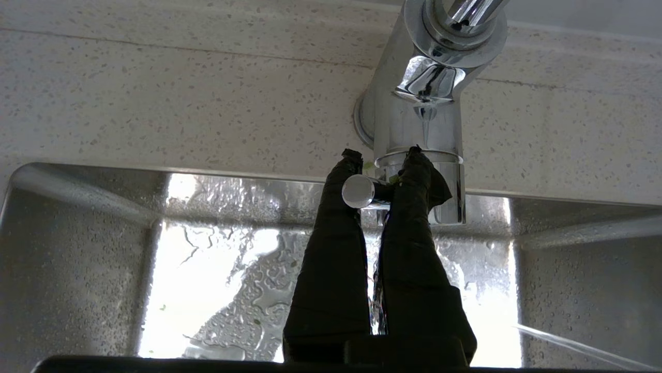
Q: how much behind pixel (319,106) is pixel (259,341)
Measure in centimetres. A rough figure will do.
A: 17 centimetres
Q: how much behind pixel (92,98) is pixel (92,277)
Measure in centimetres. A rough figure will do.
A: 8 centimetres
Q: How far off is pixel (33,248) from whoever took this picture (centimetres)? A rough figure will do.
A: 24 centimetres
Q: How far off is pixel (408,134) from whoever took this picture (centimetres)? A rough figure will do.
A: 16 centimetres
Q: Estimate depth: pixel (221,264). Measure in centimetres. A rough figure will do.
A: 41 centimetres
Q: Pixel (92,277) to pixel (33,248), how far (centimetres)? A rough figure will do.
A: 8 centimetres
